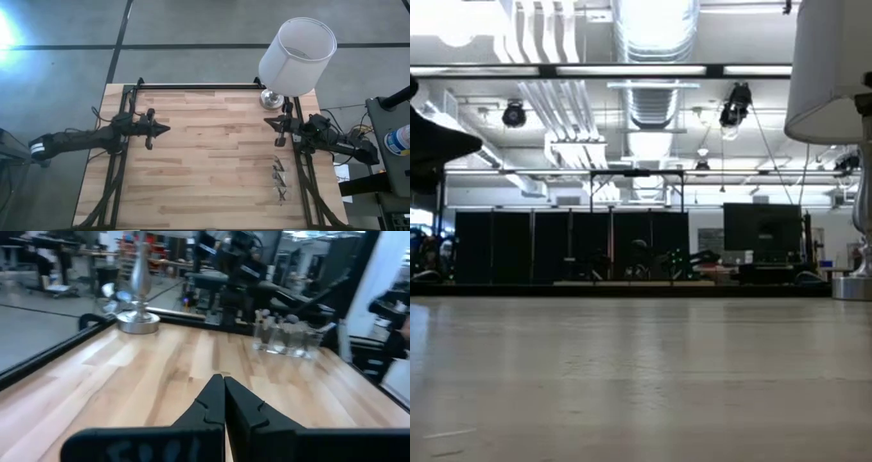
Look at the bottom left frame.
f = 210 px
At what distance from the camera does the point at (5, 344) appear, in centimetres? Round it.
212
Range to the thin brushes near (291, 321), in centimetres? Round it.
59
Where along the depth axis is the point at (106, 409), counting from the camera, in centimetres? Round it.
31
If you stretched a string from the point at (7, 408) straight to the thin brushes near (291, 321), how long would it be, in centimetres? Round it.
62
